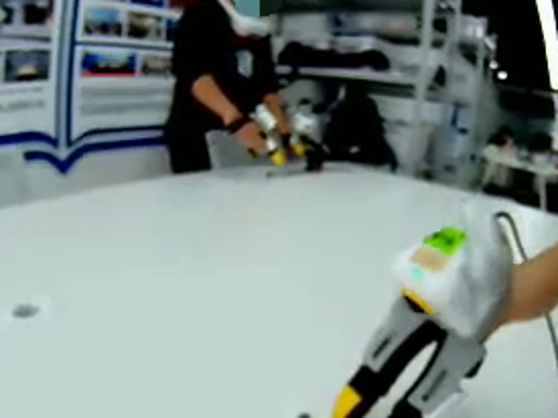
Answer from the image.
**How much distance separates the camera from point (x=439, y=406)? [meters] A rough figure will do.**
0.26 m

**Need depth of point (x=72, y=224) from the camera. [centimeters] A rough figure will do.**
83 cm

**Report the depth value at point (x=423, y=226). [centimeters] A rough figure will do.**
103 cm

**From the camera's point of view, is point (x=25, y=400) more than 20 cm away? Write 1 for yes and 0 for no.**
1

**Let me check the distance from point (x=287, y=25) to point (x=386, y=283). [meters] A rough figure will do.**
3.12 m

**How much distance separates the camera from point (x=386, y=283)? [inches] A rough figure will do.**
26 in

